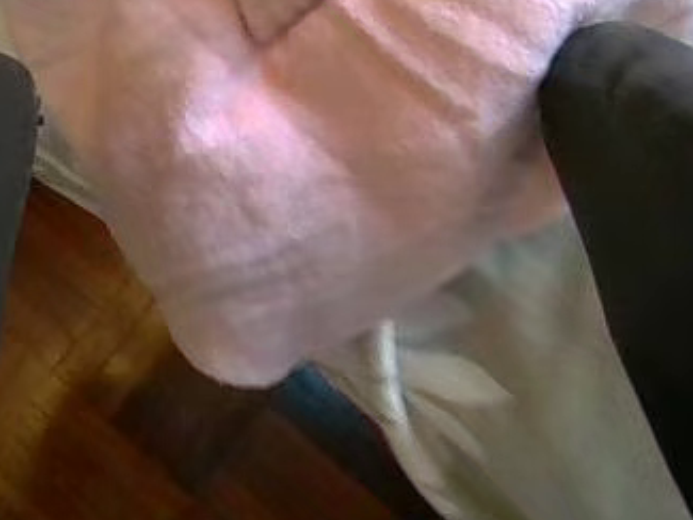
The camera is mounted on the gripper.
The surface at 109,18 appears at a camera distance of 110 mm.
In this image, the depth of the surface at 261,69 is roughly 103 mm.
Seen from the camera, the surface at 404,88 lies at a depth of 96 mm.
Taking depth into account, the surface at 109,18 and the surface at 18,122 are 33 mm apart.
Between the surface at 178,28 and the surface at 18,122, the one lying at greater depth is the surface at 178,28.
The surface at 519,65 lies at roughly 96 mm from the camera.
